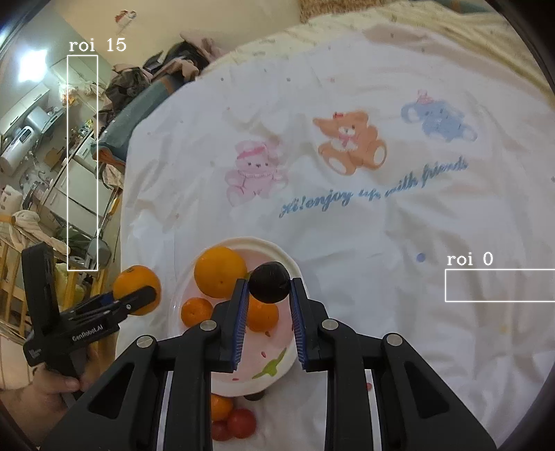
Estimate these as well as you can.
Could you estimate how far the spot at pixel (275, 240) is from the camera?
26.8 centimetres
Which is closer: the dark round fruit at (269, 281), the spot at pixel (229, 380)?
the dark round fruit at (269, 281)
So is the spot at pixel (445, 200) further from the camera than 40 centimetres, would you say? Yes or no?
no
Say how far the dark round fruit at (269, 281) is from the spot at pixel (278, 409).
16.9 centimetres
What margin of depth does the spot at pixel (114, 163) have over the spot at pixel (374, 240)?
23.5 centimetres
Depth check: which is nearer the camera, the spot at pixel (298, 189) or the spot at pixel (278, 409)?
the spot at pixel (278, 409)
